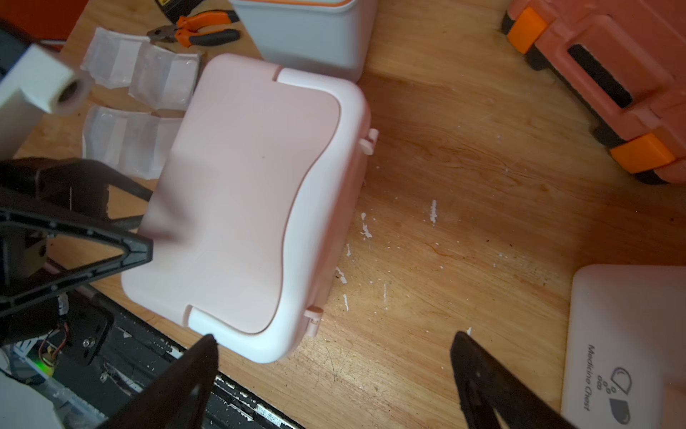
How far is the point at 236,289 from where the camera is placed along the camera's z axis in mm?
173

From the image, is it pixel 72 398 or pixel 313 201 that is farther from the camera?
pixel 72 398

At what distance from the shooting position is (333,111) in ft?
0.615

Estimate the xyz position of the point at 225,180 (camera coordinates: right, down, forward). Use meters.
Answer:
(-0.087, -0.021, 0.189)

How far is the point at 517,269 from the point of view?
291 millimetres

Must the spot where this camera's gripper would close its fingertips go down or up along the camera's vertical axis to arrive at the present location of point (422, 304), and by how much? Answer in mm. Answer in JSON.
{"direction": "down", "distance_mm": 60}

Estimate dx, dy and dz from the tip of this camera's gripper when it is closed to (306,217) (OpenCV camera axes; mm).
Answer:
(-22, -45, 80)

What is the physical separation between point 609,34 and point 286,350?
448 mm

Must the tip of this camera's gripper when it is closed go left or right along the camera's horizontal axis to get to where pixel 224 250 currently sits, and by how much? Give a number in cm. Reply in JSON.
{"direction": "left", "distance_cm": 8.4}

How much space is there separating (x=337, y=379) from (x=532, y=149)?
370mm

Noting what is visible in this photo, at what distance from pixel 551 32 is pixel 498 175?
6.41 inches

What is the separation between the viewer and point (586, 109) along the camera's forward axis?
1.019 ft

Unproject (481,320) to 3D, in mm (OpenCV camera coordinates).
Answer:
(174, 124, 287)

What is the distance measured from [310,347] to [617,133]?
0.429 meters

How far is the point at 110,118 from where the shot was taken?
1.320 feet

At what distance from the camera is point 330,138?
184 mm

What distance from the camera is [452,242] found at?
30.6 cm

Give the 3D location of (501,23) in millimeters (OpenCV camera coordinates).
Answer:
(237, -248, 342)

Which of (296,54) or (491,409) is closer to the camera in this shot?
(491,409)

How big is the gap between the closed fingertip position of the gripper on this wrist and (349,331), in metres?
0.231

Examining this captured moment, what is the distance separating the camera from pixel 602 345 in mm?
222

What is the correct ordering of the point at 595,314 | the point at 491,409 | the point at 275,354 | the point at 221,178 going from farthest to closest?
the point at 595,314
the point at 221,178
the point at 275,354
the point at 491,409

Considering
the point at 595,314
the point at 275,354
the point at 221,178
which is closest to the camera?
the point at 275,354

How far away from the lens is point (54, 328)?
34.2 cm

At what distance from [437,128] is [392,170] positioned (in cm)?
8.4

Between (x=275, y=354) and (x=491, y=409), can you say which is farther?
(x=275, y=354)

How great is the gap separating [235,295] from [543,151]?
15.29 inches
